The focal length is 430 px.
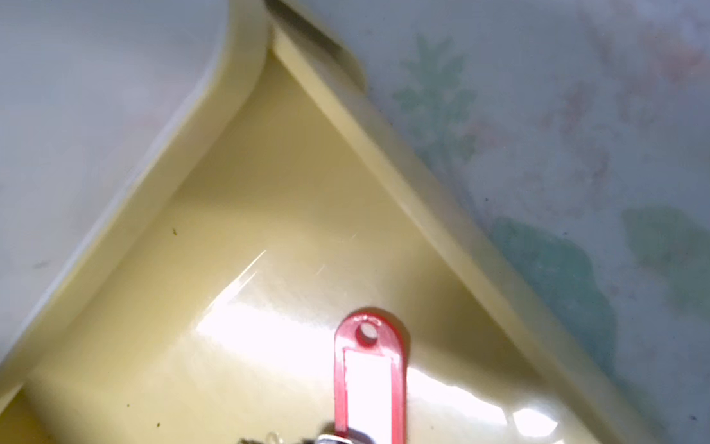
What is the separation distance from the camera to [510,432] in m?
0.128

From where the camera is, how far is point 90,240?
0.221 feet

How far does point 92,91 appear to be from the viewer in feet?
0.154

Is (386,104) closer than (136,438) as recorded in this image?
Yes

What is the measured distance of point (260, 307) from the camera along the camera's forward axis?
0.474 feet

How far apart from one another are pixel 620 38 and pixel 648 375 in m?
0.078

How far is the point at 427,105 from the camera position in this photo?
0.408 ft

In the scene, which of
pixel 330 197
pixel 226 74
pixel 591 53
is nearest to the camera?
pixel 226 74

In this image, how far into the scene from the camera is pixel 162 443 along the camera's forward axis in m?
0.162

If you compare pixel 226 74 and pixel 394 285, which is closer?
pixel 226 74

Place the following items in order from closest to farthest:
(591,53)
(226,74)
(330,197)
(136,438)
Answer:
(226,74), (591,53), (330,197), (136,438)

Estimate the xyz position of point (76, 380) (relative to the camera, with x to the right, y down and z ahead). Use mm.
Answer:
(-115, 61, 168)

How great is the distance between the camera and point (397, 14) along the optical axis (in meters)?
0.123

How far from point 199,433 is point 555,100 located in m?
0.155

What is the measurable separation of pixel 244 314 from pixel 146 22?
112mm

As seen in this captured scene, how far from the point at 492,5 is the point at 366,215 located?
0.204ft

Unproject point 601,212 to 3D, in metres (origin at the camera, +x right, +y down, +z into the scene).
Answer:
(0.061, -0.002, 0.116)

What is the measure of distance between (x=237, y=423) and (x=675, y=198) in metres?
0.144

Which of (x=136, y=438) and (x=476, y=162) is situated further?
(x=136, y=438)

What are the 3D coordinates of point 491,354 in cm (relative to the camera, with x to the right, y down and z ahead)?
(3.7, 3.5, 12.7)

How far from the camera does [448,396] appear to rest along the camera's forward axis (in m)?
0.131

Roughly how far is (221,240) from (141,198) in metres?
0.076

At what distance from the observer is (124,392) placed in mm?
164
